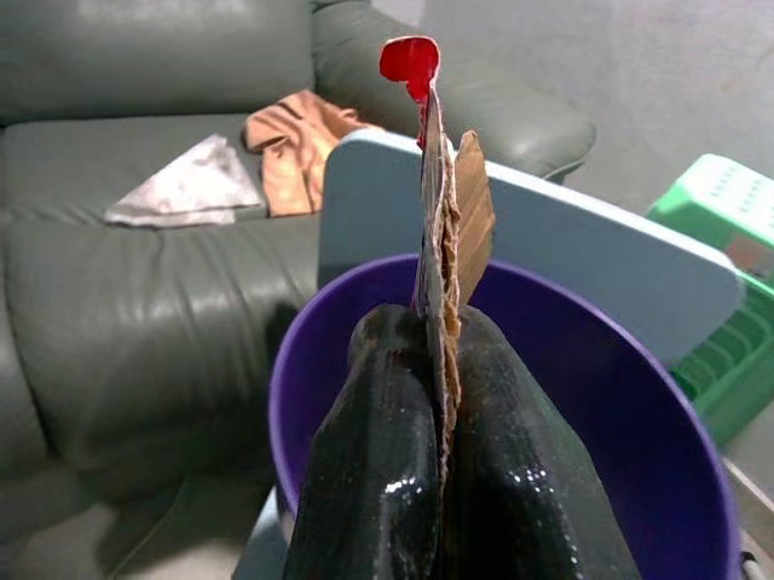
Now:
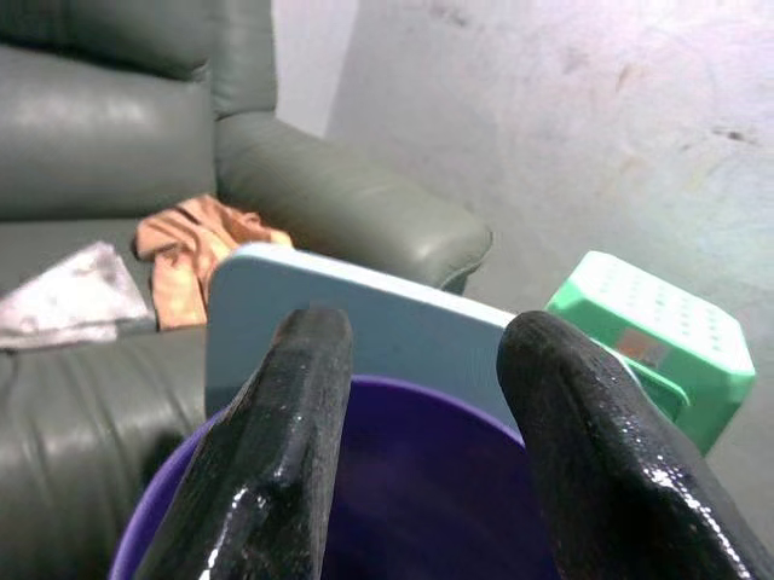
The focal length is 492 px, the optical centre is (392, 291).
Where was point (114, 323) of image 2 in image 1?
[232, 208]
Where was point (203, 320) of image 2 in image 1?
[308, 209]
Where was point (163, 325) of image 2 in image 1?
[273, 212]
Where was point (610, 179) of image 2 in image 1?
[742, 70]
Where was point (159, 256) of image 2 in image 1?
[267, 149]
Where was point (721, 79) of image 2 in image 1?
out of view
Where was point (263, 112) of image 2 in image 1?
[358, 2]
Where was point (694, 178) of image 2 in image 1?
out of view
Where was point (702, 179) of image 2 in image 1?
out of view
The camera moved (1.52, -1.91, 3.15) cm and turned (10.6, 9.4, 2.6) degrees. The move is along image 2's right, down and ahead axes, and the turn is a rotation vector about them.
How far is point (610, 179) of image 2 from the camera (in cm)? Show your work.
In image 1: (742, 70)
Lens distortion: small
Corrected for the turn = (742, 70) rotated by (-10.6, -9.4, -2.6) degrees = (609, 175)
Disparity in y = 175 - 179 = -4 px, too small to triangulate
Depth by eye ≈ 96.8 cm
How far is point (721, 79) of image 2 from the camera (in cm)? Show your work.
In image 1: out of view, so can't triangulate
Depth by eye ≈ 83.4 cm
